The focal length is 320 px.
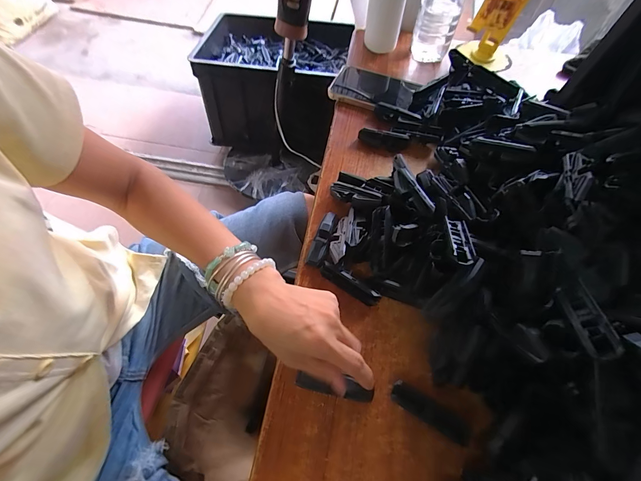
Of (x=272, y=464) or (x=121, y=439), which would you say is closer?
(x=272, y=464)

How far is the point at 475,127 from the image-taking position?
433 mm

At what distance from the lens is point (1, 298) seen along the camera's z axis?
18.3cm

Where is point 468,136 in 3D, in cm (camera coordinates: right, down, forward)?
(19.8, -13.9, 42.5)

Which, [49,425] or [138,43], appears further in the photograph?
[138,43]

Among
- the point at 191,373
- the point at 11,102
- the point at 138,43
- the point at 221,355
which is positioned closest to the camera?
the point at 11,102

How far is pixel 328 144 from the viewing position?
1.520ft

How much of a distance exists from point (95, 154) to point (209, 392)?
436 millimetres

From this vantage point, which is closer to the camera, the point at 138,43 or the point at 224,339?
the point at 224,339

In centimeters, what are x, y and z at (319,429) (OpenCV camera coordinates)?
(-0.1, 17.6, 29.6)

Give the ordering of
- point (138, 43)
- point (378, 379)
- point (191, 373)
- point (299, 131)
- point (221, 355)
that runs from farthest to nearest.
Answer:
1. point (138, 43)
2. point (299, 131)
3. point (221, 355)
4. point (191, 373)
5. point (378, 379)

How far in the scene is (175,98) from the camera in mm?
1358

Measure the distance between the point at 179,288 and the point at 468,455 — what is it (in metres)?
0.392

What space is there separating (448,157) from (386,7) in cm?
31.1

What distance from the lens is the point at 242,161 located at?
114.4cm

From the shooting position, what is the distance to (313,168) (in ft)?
3.720

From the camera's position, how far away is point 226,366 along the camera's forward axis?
0.594m

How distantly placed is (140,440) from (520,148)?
0.583 m

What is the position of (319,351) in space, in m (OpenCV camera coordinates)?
(-0.001, 0.091, 0.261)

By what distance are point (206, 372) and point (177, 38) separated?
1.779 metres

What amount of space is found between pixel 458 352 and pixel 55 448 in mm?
385

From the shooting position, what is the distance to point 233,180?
1.120 meters

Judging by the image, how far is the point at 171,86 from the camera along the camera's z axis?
1.404 metres
